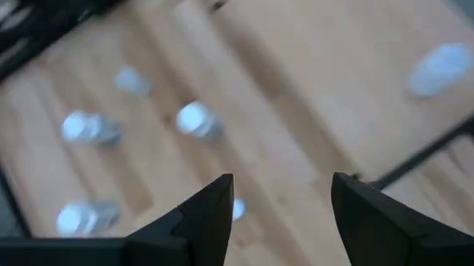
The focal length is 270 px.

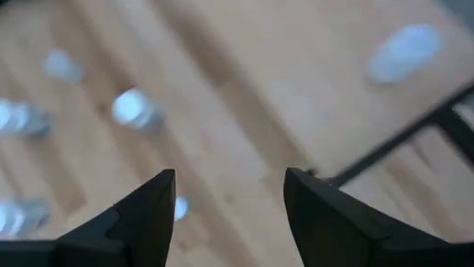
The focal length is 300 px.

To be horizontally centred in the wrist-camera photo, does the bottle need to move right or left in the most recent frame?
right
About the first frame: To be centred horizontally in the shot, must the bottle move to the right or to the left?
right
